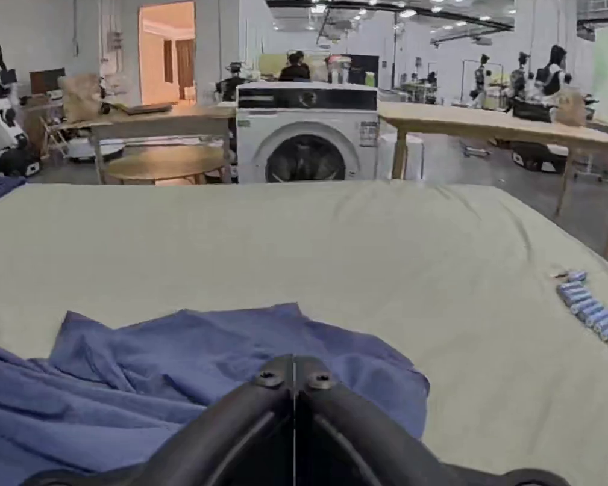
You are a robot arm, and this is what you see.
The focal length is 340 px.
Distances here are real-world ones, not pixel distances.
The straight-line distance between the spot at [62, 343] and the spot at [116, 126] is 136.6 centimeters.
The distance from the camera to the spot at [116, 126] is 139.7 centimeters.
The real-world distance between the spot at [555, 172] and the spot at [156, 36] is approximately 689.4 centimeters.
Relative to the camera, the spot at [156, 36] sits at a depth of 532.3 centimeters.
